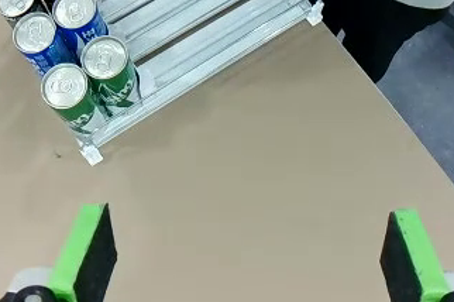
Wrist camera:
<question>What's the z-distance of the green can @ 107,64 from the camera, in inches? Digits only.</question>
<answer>21.0</answer>
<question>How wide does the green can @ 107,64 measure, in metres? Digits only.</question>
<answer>0.049</answer>
